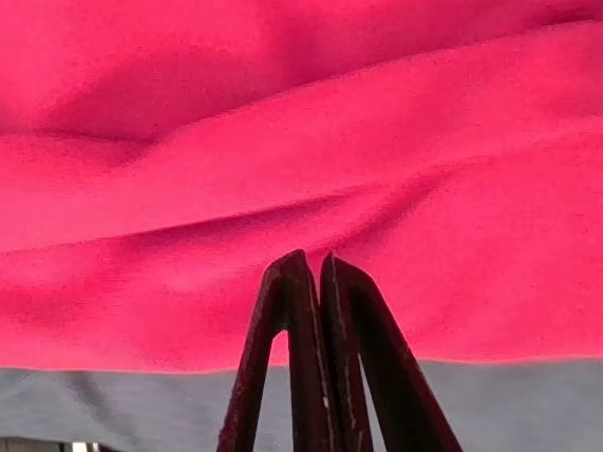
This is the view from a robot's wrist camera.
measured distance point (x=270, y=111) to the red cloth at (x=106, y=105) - 0.035m.
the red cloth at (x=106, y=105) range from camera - 0.139m.
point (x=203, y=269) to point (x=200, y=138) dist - 0.030m.
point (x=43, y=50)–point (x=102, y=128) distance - 0.019m.
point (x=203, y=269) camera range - 0.146m.
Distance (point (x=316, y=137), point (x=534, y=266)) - 0.063m.
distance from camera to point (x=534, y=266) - 0.160m.
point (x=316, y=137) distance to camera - 0.134m.
